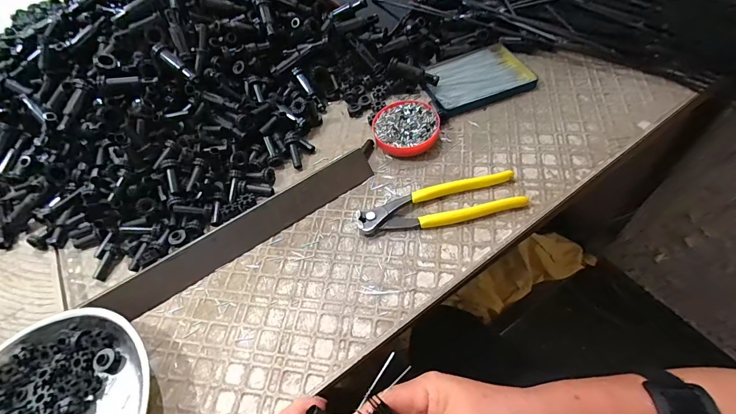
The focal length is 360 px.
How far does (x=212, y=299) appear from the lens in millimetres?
352

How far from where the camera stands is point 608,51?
1.588 feet

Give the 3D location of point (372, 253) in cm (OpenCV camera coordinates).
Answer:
(0.5, 4.5, 35.7)

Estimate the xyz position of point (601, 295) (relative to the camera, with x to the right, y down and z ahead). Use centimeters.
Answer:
(64.5, 24.5, 100.6)

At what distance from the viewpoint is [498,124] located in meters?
0.442

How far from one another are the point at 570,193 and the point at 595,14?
1.032ft

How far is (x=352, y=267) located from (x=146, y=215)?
9.14 inches

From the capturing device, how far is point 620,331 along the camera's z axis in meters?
0.979

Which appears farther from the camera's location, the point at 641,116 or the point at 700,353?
the point at 700,353

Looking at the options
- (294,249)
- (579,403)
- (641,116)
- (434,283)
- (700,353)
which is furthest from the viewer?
(700,353)

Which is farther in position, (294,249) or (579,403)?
(294,249)

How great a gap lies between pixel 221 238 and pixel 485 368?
0.374 m

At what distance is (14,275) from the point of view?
1.323ft

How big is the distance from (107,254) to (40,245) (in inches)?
3.77

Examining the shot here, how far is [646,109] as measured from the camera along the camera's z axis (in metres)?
0.432

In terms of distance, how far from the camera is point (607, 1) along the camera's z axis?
51.7cm

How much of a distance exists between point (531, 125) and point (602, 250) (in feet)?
3.074

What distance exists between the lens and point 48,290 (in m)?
0.384

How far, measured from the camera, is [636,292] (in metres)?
1.078

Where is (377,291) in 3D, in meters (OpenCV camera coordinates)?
(0.008, 0.077, 0.333)

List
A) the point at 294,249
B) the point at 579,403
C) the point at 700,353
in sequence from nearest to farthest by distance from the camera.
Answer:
the point at 579,403
the point at 294,249
the point at 700,353

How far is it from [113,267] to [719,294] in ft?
4.033

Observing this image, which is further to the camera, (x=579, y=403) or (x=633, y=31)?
(x=633, y=31)
